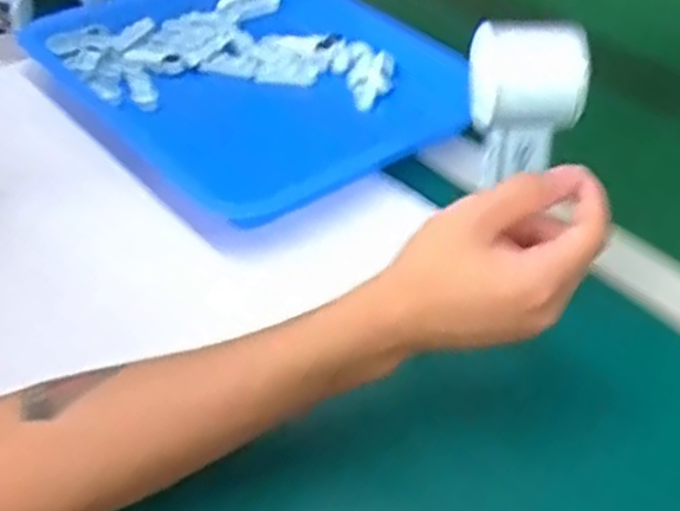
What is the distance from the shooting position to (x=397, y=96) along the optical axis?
765 mm

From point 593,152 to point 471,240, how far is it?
55.0 centimetres

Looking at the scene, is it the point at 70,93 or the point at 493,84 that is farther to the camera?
the point at 70,93

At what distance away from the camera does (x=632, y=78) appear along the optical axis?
89.1 centimetres

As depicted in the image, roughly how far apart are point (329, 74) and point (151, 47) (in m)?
0.158

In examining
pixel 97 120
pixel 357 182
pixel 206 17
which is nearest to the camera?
pixel 357 182

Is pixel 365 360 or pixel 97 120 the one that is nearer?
pixel 365 360

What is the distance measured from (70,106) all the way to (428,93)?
30.3 cm

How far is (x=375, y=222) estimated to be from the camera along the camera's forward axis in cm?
67.6

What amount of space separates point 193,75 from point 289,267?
0.737 feet

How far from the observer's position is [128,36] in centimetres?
81.9

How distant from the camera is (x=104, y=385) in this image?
1.364ft

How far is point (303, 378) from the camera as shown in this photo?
42.8 cm

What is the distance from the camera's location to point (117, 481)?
1.350 feet

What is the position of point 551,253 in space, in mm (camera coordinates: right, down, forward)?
(100, -1, 414)

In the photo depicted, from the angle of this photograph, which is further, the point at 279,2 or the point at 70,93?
the point at 279,2

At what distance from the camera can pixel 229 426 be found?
427 mm

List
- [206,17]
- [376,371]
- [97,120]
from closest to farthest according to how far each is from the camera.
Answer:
1. [376,371]
2. [97,120]
3. [206,17]

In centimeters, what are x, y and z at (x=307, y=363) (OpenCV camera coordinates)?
(-1.5, 5.0, 42.3)

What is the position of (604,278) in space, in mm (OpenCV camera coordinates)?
(155, 13, 513)

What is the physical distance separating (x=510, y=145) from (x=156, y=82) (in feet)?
1.177

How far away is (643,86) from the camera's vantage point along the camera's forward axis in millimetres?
895

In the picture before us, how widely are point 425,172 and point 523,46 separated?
0.641ft
